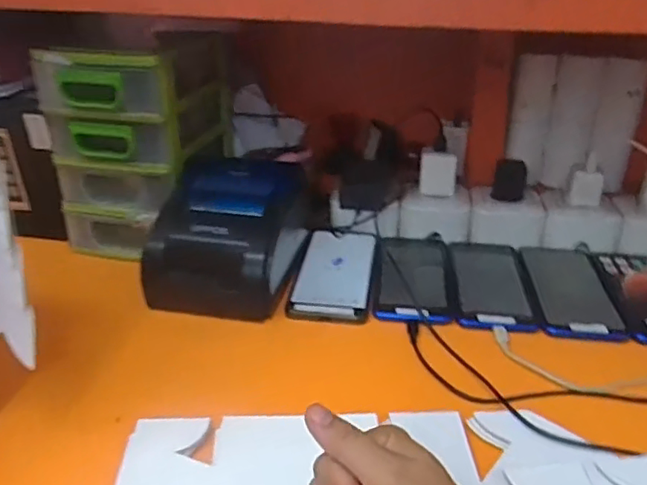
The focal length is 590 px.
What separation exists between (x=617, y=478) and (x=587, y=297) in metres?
0.235

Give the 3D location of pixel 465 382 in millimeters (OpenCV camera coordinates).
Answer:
(115, 113, 476)

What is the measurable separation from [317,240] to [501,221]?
0.705 feet

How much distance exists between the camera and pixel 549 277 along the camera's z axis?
0.614 meters

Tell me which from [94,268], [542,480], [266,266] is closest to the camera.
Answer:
[542,480]

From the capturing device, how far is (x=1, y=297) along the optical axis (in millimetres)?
370

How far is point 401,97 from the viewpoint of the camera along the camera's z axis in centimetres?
75.0

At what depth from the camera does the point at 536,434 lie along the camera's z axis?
412mm

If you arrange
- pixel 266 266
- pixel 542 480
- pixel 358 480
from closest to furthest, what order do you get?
pixel 358 480
pixel 542 480
pixel 266 266

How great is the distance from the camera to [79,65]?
1.847 ft

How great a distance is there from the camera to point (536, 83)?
0.711 meters

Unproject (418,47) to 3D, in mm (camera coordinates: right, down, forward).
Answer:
(114, -233, 709)

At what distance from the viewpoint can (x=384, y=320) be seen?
1.798 feet

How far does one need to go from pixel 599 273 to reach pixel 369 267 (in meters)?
0.243

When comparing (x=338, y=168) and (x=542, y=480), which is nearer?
(x=542, y=480)

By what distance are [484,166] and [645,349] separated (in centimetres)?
29.8

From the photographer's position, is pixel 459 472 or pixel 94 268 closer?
pixel 459 472

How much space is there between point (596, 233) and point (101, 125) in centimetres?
54.7

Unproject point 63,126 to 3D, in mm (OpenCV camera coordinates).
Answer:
(-262, -117, 597)

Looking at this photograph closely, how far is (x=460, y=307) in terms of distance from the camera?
563 mm

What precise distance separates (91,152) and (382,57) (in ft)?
1.191

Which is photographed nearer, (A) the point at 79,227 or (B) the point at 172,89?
(B) the point at 172,89

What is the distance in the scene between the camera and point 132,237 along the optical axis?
64.0cm
